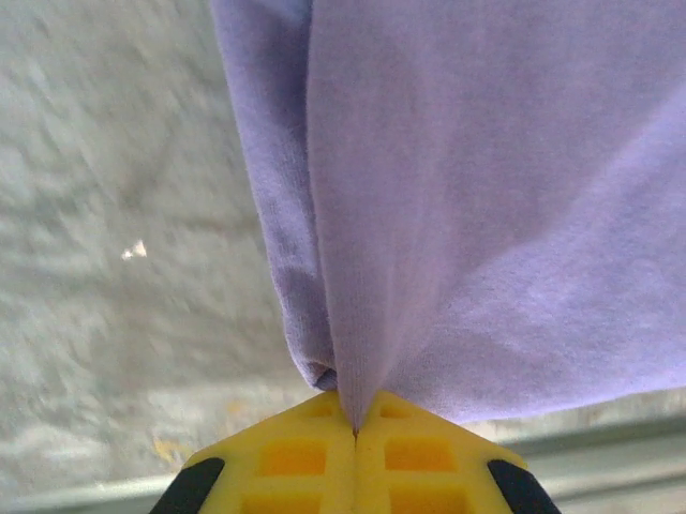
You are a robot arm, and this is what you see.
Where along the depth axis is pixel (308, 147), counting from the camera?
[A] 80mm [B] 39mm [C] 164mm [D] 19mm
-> [A] 80mm
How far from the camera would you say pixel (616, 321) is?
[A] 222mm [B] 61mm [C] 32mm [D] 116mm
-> [D] 116mm
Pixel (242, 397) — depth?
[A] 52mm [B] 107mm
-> [B] 107mm
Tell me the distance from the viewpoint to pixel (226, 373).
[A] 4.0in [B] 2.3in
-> [A] 4.0in
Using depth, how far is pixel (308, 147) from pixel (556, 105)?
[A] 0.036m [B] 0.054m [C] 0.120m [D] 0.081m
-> [B] 0.054m
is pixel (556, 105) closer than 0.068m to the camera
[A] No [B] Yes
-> [A] No
